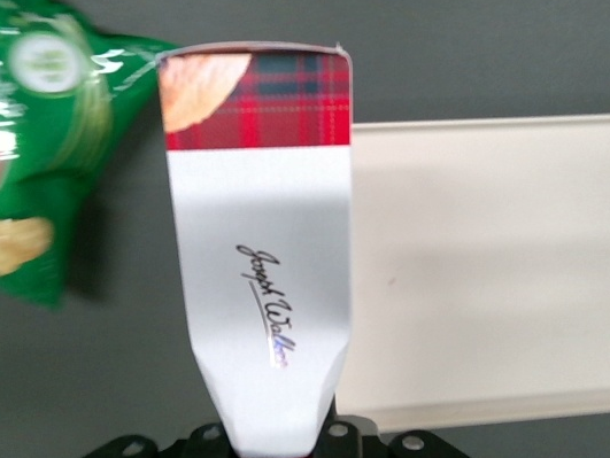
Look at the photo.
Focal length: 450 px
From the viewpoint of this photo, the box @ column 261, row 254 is 10.4 cm away.
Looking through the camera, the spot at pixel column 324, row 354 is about 11.1 cm away.
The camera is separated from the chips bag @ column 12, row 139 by 26.7 cm.
